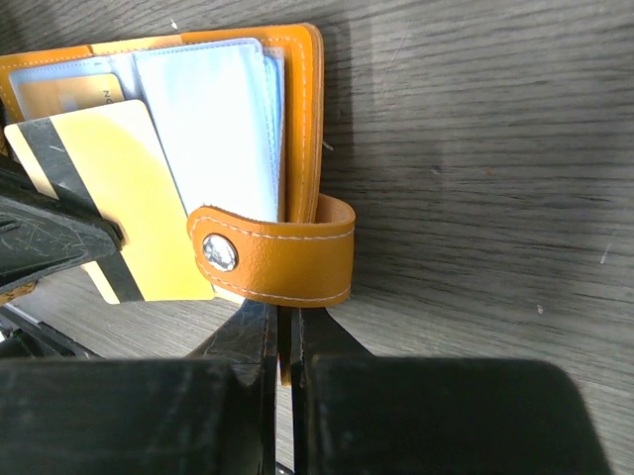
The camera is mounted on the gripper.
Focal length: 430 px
The lateral shift required before the jaws line up with the yellow dark-striped credit card at column 88, row 150 is 67 millimeters left.
From the lens, the gold card at column 48, row 98 is about 158 millimeters away.
Only counting the approach direction, the yellow dark-striped credit card at column 88, row 150 is forward of the fingertip plane by 32 millimeters.
